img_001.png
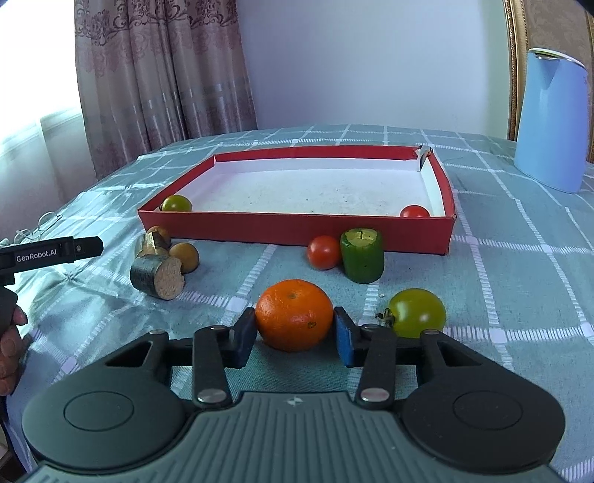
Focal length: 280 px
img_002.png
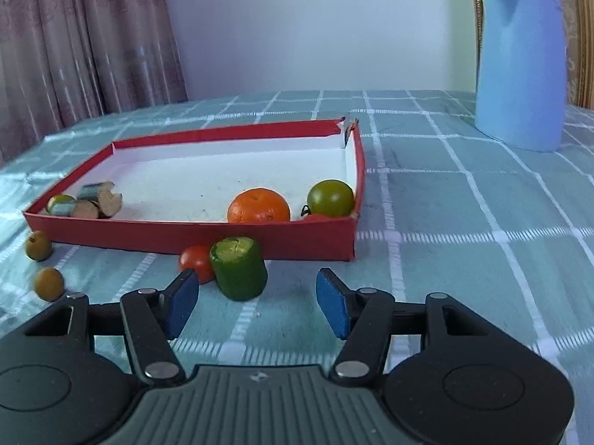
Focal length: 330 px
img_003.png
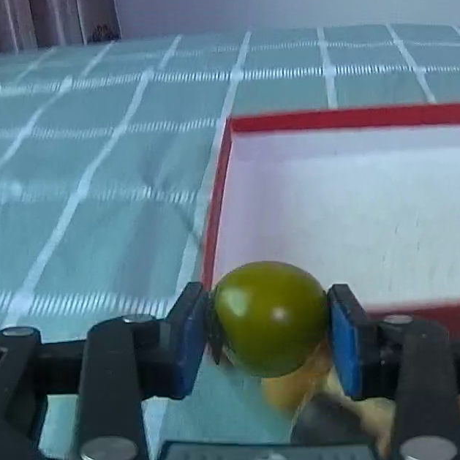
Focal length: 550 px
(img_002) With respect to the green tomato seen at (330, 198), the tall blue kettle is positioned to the right in the frame.
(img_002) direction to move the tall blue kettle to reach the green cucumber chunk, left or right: left
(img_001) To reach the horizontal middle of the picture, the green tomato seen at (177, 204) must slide right.
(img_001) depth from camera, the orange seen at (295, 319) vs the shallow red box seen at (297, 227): closer
